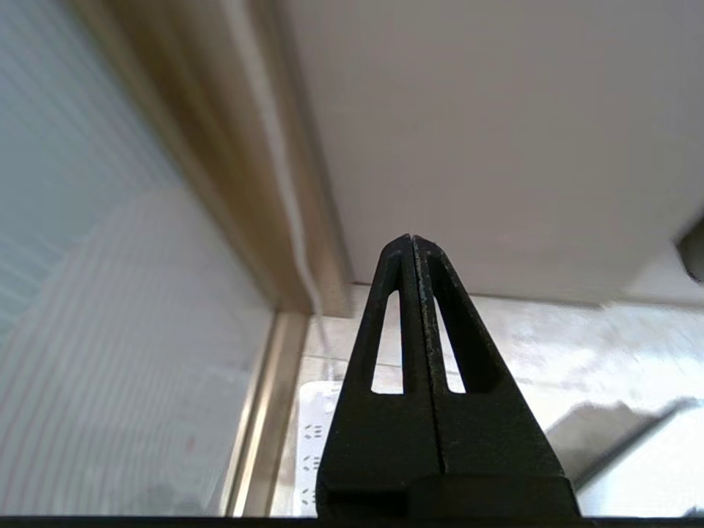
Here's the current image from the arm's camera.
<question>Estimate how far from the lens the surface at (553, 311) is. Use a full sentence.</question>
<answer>From the viewpoint of this photo, the surface at (553, 311) is 0.743 m away.</answer>
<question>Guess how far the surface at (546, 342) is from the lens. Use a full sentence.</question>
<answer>The camera sees the surface at (546, 342) at a depth of 0.723 m.</answer>
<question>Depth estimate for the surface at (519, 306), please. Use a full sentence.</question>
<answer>The picture puts the surface at (519, 306) at a depth of 0.751 m.</answer>
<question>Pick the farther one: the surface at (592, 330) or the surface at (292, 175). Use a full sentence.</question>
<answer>Checking the surface at (592, 330) against the surface at (292, 175), the farther from the camera turns out to be the surface at (592, 330).</answer>
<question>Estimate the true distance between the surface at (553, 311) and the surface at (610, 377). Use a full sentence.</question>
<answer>In the real scene, the surface at (553, 311) and the surface at (610, 377) are separated by 0.126 m, point to point.</answer>
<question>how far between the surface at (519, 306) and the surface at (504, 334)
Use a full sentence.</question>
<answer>Between the surface at (519, 306) and the surface at (504, 334), the distance is 0.052 m.</answer>
